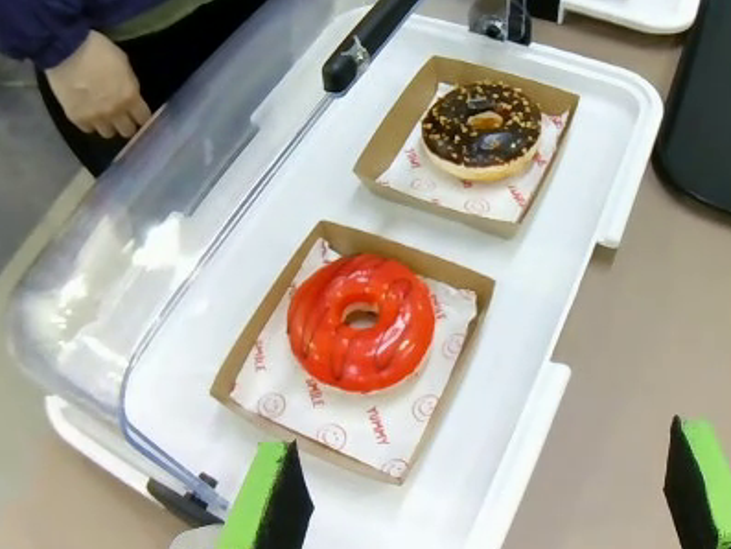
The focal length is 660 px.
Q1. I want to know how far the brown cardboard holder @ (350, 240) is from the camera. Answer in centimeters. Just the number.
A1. 44.9

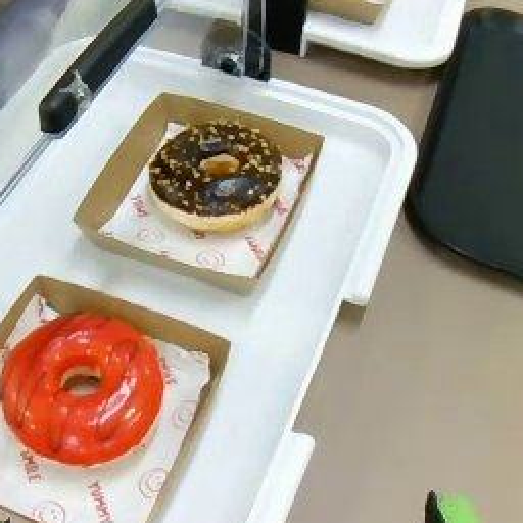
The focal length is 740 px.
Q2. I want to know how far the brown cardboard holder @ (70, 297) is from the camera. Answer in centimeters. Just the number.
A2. 44.9

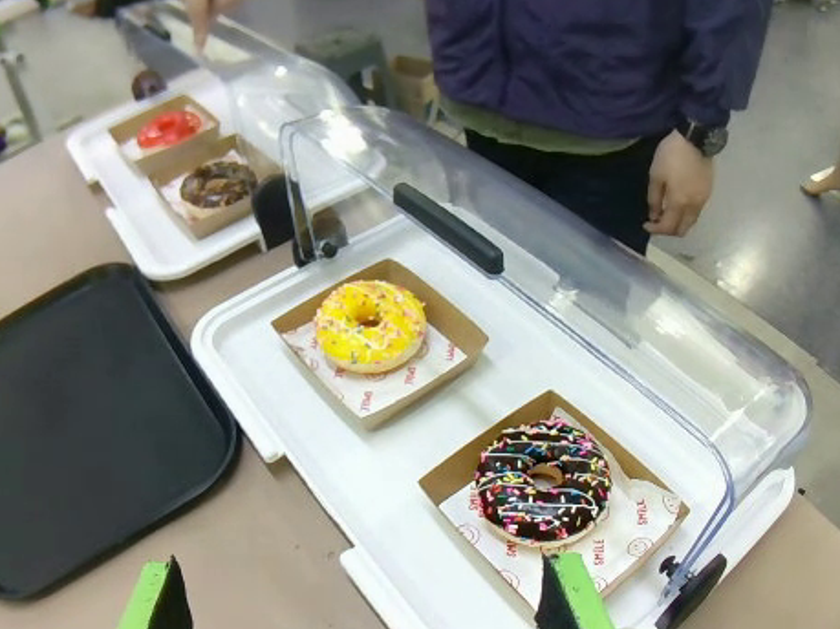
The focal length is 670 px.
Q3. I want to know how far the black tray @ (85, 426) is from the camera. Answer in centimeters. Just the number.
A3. 58.9

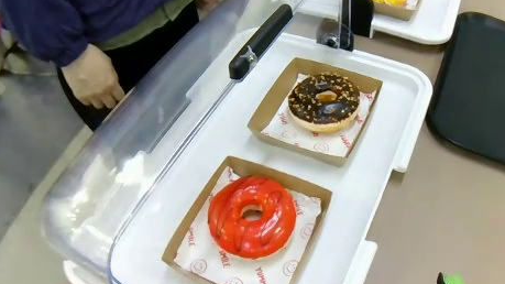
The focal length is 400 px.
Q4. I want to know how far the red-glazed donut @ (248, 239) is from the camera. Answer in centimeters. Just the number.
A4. 39.0

